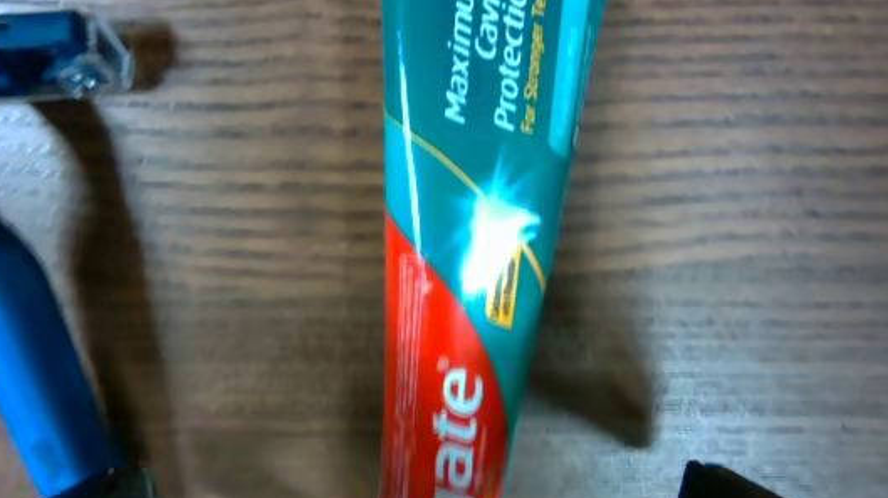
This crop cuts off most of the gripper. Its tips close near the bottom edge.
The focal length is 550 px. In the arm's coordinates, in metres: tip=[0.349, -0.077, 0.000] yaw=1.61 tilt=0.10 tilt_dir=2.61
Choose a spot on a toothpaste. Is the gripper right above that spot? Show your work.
Toothpaste: at (487, 42)
Spot straight below the gripper: (430, 484)
Gap right in the picture ≈ 0.007 m
Gap up in the picture ≈ 0.071 m
Picture right, in the arm's axes = (cos(yaw), sin(yaw)) = (cos(1.61), sin(1.61)) = (-0.039, 0.999)
Picture up, in the arm's axes = (-sin(yaw), cos(yaw)) = (-0.999, -0.039)
Move = gap right × picture right + gap up × picture up = 0.007 × (-0.039, 0.999) + 0.071 × (-0.999, -0.039) = (-0.071, 0.004) m
Goal = tip + move = (0.349, -0.077) + (-0.071, 0.004) = (0.278, -0.073) m
Length of the move = √((-0.071)² + 0.004²) = 0.071 m
Lined up (within 0.02 m)? 0.071 ≥ 0.02, so no
